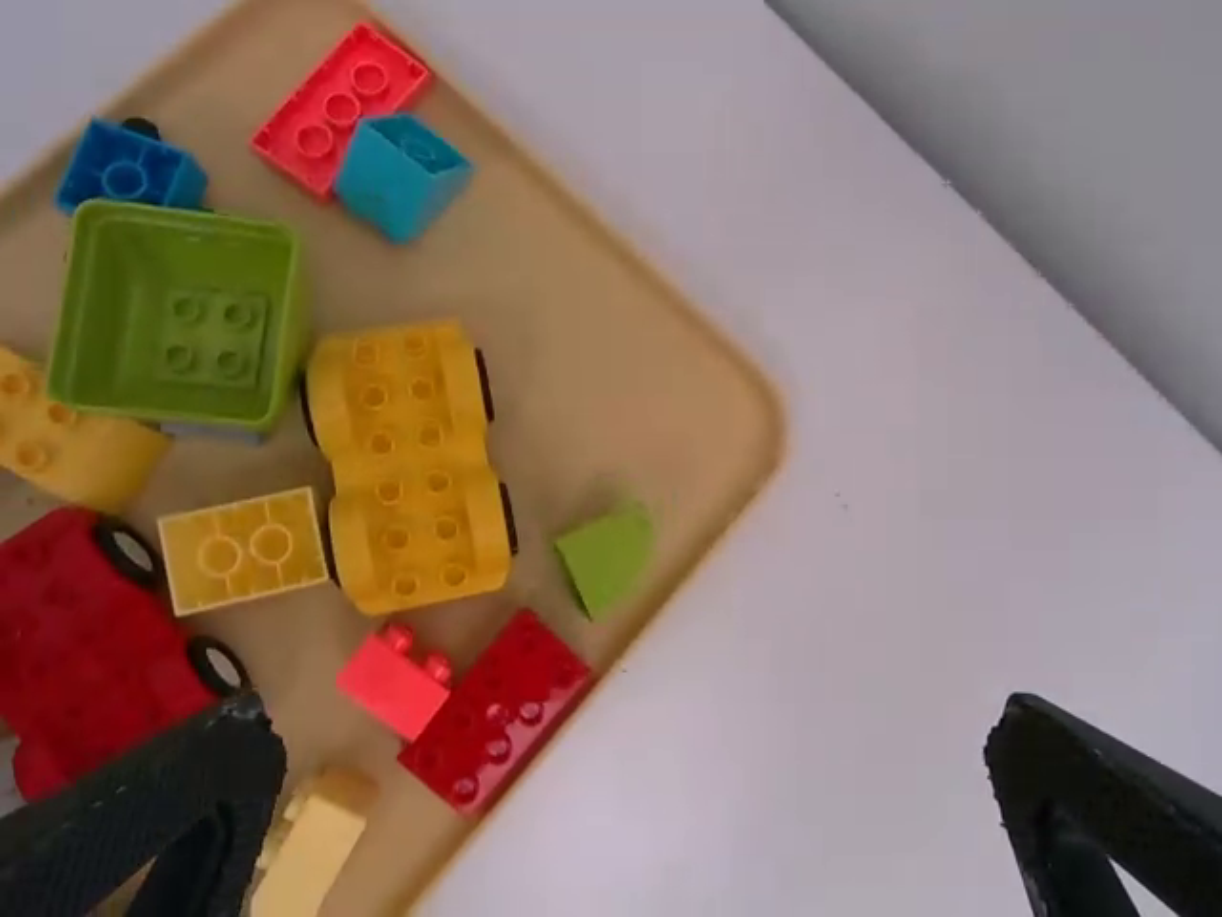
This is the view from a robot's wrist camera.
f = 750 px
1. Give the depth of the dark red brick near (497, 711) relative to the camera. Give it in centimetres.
25.3 centimetres
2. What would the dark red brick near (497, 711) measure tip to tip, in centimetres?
6.4 centimetres
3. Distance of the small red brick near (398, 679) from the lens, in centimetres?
23.7 centimetres
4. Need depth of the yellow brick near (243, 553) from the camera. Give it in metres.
0.242 metres
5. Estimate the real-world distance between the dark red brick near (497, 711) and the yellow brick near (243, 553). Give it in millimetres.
99 millimetres
